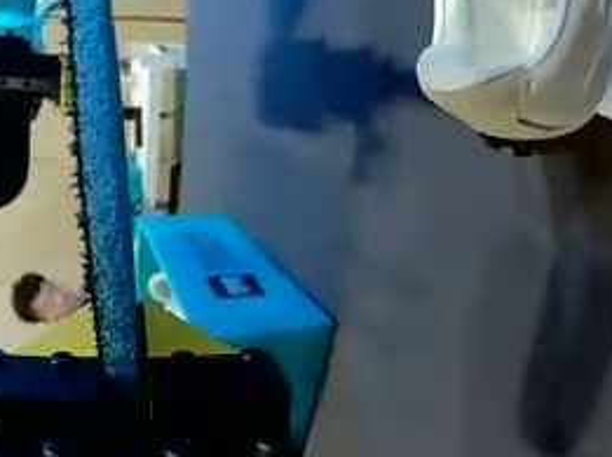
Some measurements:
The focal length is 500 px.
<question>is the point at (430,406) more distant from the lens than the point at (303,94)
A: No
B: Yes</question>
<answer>A: No</answer>
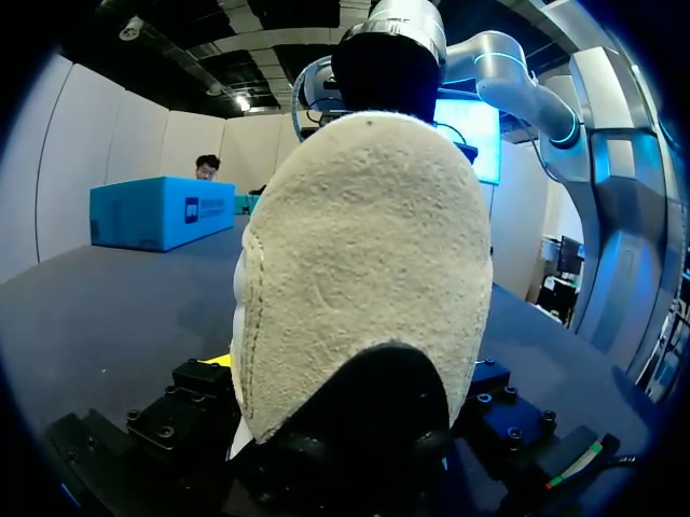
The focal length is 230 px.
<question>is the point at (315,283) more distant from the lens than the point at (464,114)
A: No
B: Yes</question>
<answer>A: No</answer>
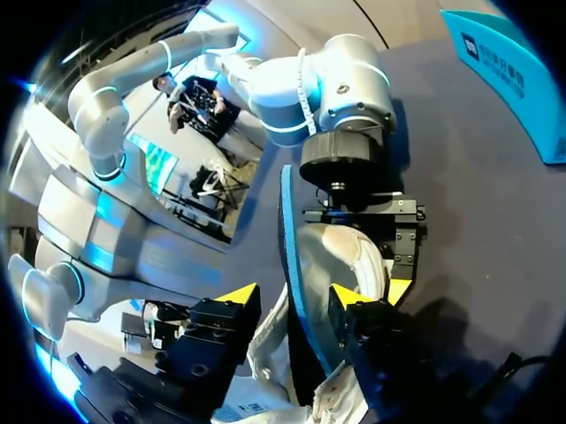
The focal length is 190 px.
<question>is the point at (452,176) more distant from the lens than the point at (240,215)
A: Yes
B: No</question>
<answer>B: No</answer>
